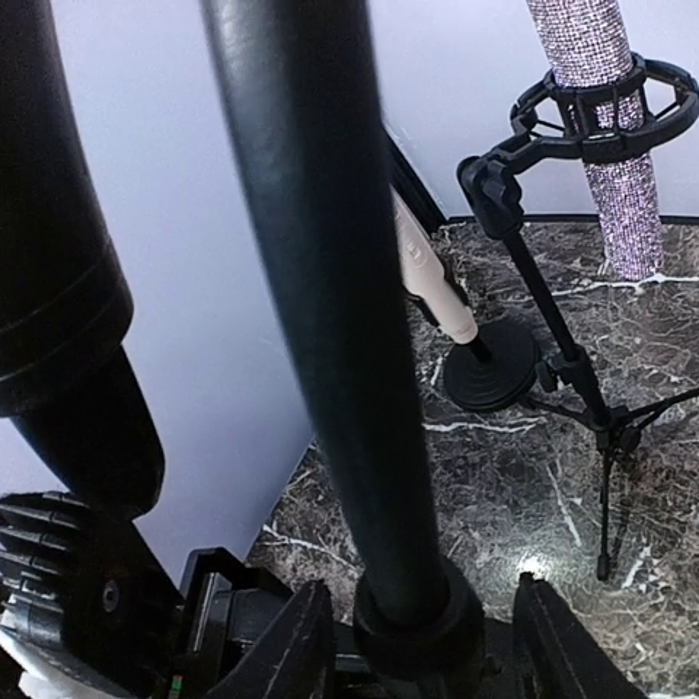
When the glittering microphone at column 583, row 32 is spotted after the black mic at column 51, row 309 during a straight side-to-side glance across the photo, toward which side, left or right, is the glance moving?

Right.

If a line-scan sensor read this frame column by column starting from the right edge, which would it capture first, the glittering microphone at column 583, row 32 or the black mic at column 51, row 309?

The glittering microphone.

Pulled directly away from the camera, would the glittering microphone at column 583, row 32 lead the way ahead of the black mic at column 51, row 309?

Yes.

